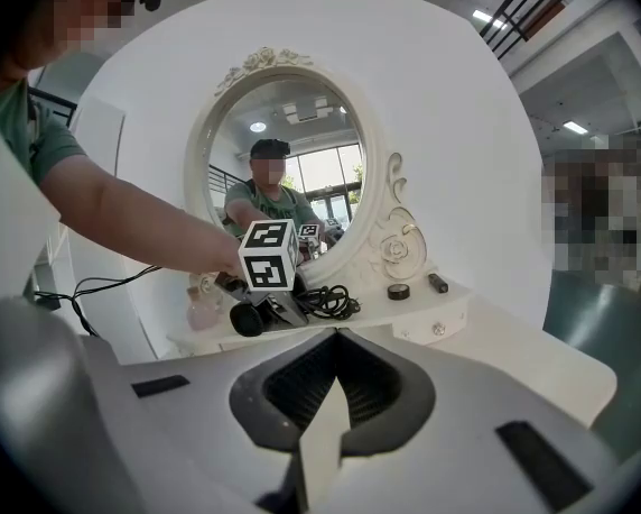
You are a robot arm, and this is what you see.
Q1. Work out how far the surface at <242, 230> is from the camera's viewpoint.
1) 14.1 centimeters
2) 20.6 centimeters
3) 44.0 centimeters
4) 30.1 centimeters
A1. 3

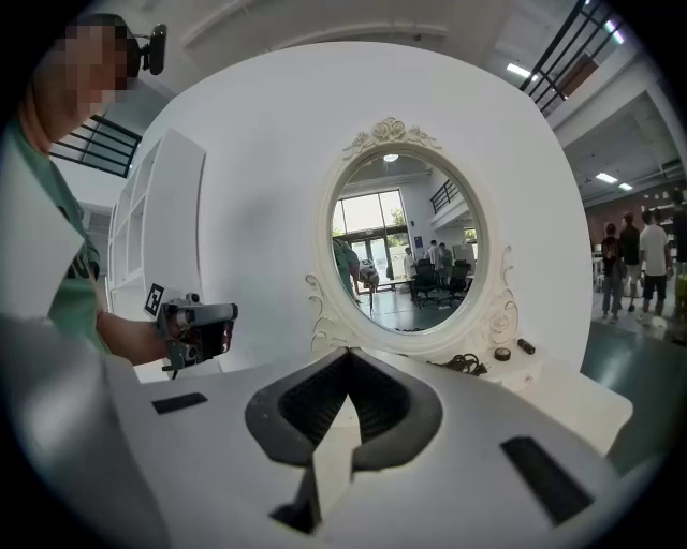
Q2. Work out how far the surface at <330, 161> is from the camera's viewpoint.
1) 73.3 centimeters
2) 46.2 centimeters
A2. 2

